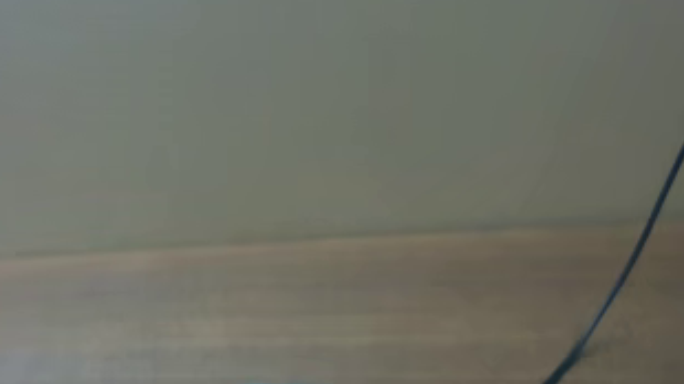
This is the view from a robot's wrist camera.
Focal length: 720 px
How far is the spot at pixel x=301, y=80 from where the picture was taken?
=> Around 621 millimetres.
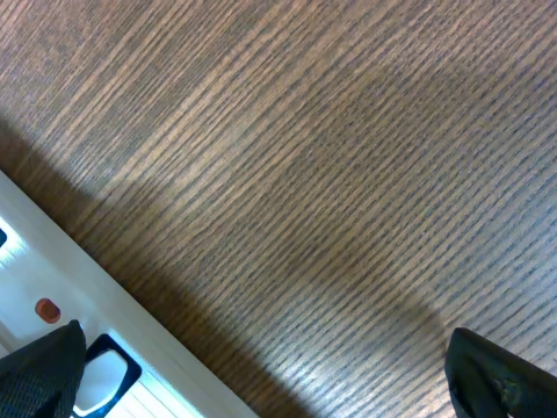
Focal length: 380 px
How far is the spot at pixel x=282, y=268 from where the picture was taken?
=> Around 109 millimetres.
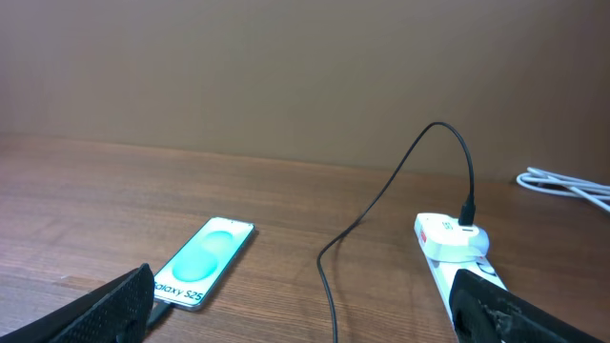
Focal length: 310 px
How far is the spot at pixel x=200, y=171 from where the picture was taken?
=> Around 591 millimetres.
